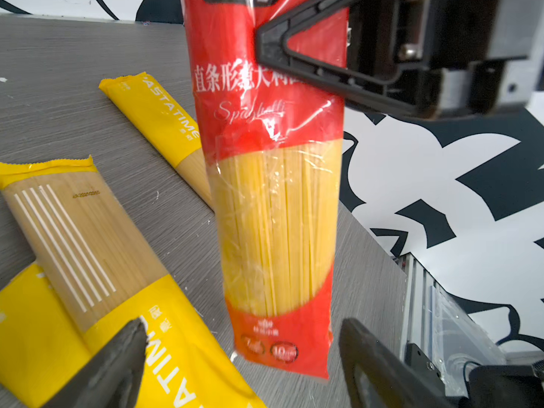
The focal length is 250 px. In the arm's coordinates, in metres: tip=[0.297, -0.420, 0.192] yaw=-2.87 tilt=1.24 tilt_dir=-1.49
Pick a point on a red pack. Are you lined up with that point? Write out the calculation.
Red pack: pixel (270, 121)
Where the gripper would land if it went straight down: (150, 379)
Gap right in the image ≈ 0.000 m
Gap up in the image ≈ 0.087 m
Image right, in the arm's axes = (cos(yaw), sin(yaw)) = (cos(-2.87), sin(-2.87)) = (-0.963, -0.268)
Image up, in the arm's axes = (-sin(yaw), cos(yaw)) = (0.268, -0.963)
Move = gap right × image right + gap up × image up = 0.000 × (-0.963, -0.268) + 0.087 × (0.268, -0.963) = (0.023, -0.084) m
Target = tip + move = (0.297, -0.420) + (0.023, -0.084) = (0.320, -0.504) m
Distance to move = √(0.023² + (-0.084)²) = 0.087 m
Lined up (within 0.02 m)? 0.087 ≥ 0.02, so no
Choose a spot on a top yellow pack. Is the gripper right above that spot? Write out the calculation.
Top yellow pack: pixel (141, 97)
Where the gripper would land if it went straight down: (150, 379)
Gap right in the image ≈ -0.079 m
Gap up in the image ≈ 0.304 m
Image right, in the arm's axes = (cos(yaw), sin(yaw)) = (cos(-2.87), sin(-2.87)) = (-0.963, -0.268)
Image up, in the arm's axes = (-sin(yaw), cos(yaw)) = (0.268, -0.963)
Move = gap right × image right + gap up × image up = -0.079 × (-0.963, -0.268) + 0.304 × (0.268, -0.963) = (0.158, -0.272) m
Target = tip + move = (0.297, -0.420) + (0.158, -0.272) = (0.455, -0.692) m
Distance to move = √(0.158² + (-0.272)²) = 0.315 m
Lined up (within 0.02 m)? 0.315 ≥ 0.02, so no
